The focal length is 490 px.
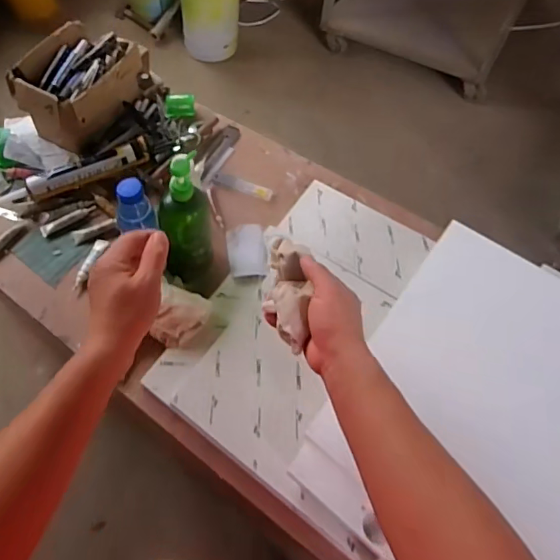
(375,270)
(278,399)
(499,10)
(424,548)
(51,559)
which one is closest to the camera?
(424,548)

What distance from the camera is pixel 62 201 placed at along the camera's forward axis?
3.105 feet

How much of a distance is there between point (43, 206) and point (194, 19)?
1.767 metres

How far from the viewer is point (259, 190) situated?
39.01 inches

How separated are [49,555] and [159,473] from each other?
35.6 cm

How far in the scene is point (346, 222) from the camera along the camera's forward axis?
98.3 cm

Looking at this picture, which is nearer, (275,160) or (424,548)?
(424,548)

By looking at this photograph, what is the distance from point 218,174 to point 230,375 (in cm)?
44.2

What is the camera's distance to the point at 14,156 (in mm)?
941

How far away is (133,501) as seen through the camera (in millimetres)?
1533

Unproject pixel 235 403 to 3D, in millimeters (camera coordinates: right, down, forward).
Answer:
(-74, 179, 780)

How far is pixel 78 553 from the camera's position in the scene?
4.856 ft

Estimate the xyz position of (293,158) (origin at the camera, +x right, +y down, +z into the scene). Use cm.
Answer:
(2.7, -27.1, 105.4)

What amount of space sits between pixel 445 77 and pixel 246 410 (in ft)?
7.790

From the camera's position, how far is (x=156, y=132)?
1.013m

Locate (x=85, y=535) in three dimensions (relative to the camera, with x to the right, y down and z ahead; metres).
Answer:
(-0.572, 0.719, 1.494)

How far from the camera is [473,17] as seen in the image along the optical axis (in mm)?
2235

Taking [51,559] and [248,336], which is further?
[51,559]

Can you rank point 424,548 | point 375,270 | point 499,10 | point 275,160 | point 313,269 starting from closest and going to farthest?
point 424,548
point 313,269
point 375,270
point 275,160
point 499,10

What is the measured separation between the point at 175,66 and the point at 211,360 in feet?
7.356

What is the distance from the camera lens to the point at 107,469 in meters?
1.529

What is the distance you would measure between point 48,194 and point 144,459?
94.5cm

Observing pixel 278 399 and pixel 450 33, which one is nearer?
pixel 278 399
